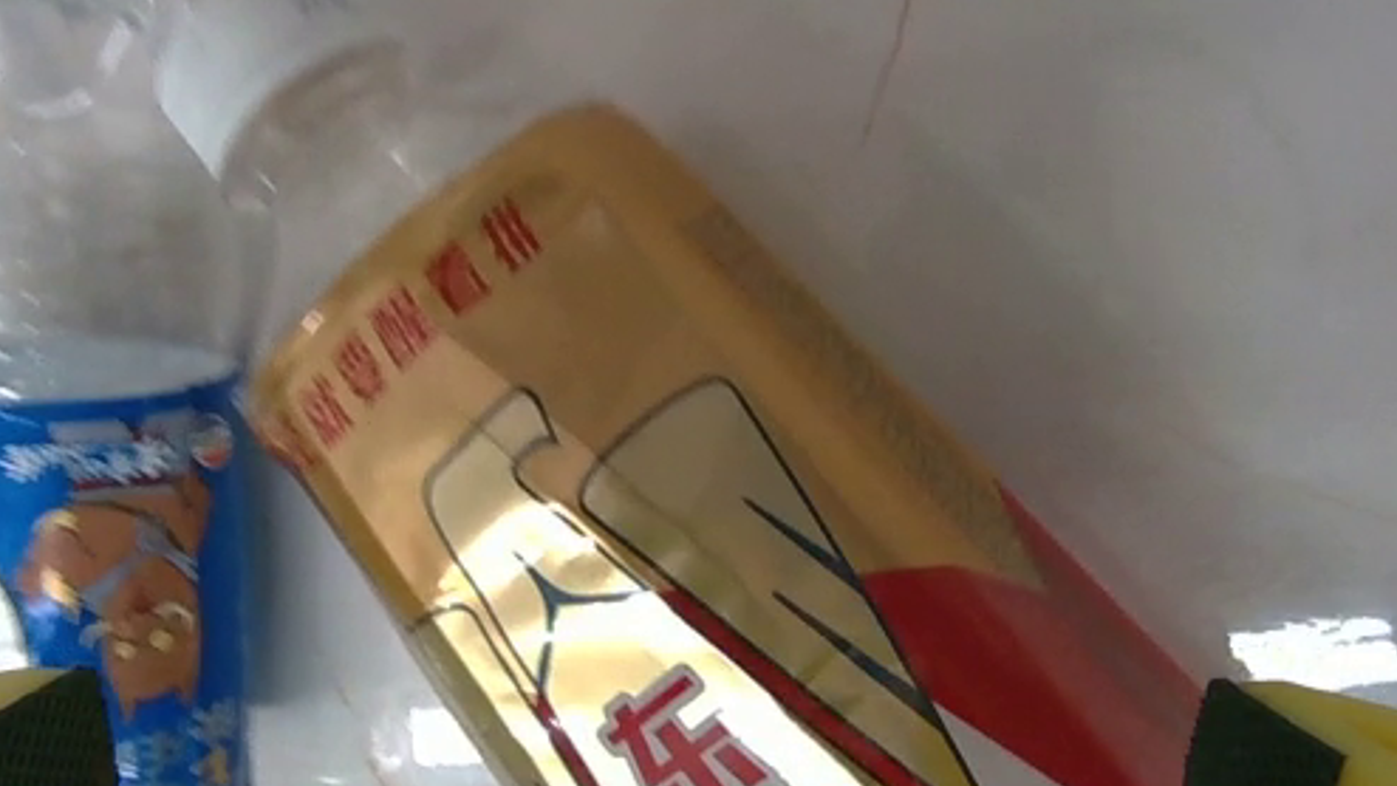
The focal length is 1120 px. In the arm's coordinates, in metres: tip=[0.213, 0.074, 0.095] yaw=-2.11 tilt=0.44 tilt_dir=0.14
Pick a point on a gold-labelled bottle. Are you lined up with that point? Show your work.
Gold-labelled bottle: pixel (668, 589)
Spot straight below the gripper: (706, 635)
Gap right in the image ~ -0.003 m
Gap up in the image ~ 0.004 m
Image right, in the arm's axes = (cos(yaw), sin(yaw)) = (cos(-2.11), sin(-2.11)) = (-0.513, -0.858)
Image up, in the arm's axes = (-sin(yaw), cos(yaw)) = (0.858, -0.513)
Move = gap right * image right + gap up * image up = -0.003 * (-0.513, -0.858) + 0.004 * (0.858, -0.513) = (0.005, 0.001) m
New position = tip + move = (0.213, 0.074) + (0.005, 0.001) = (0.218, 0.075) m
Length of the move = sqrt(0.005**2 + 0.001**2) = 0.005 m
Lined up (within 0.02 m)? 0.005 < 0.02, so yes
